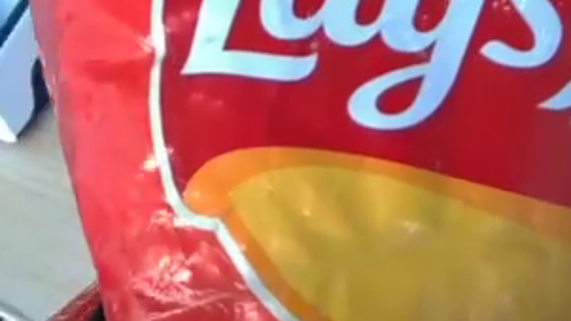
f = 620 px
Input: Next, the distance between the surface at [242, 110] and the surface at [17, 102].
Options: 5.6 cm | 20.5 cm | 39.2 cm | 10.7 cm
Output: 39.2 cm
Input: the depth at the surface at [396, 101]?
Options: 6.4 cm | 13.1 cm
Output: 6.4 cm
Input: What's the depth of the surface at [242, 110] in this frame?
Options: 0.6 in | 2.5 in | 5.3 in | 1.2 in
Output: 2.5 in
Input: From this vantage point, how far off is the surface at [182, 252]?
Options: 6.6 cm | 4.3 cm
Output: 6.6 cm
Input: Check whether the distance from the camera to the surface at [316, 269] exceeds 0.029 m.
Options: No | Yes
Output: Yes
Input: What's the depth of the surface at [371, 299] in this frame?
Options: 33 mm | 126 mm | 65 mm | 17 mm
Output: 65 mm
